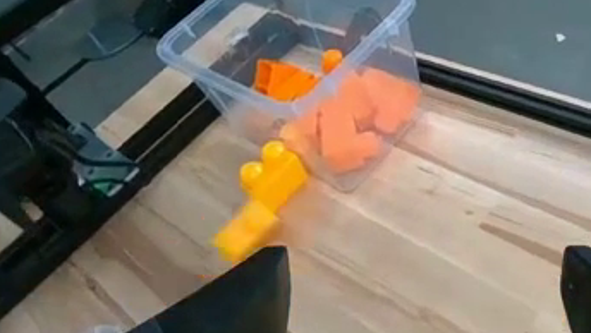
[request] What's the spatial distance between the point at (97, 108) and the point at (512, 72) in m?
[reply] 1.83
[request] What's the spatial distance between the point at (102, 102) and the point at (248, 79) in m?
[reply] 2.11
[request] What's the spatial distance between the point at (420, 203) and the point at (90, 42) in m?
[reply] 2.97
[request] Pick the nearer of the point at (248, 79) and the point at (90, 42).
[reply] point at (248, 79)
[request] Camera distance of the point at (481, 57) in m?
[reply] 1.98
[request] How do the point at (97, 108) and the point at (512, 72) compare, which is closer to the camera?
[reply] point at (512, 72)
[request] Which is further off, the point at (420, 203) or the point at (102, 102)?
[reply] point at (102, 102)
